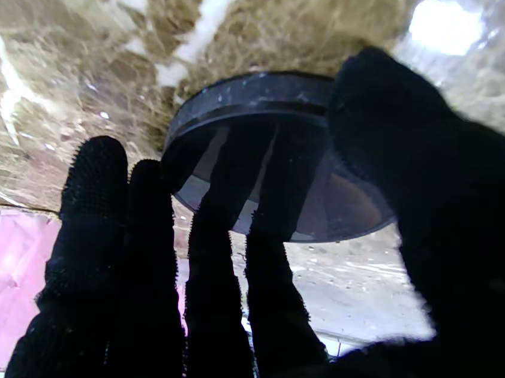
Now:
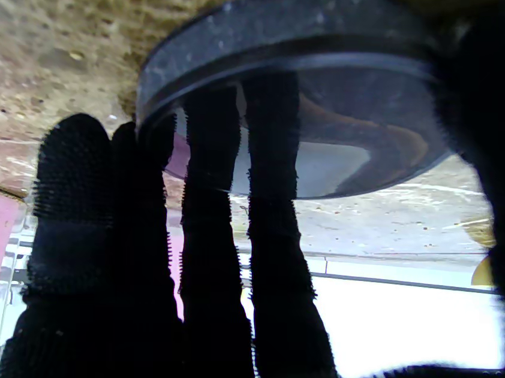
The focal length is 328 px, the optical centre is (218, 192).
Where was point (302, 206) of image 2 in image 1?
[320, 274]
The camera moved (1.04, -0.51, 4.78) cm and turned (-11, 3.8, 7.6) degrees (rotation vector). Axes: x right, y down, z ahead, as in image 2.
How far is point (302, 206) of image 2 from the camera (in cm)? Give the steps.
In image 1: (320, 274)
Lens distortion: small
Without the rotation = (320, 274) rotated by (11, -3.8, -7.6) degrees = (300, 197)
Disparity in y = 197 - 206 = -9 px, too small to triangulate
Depth ≈ 21.6 cm
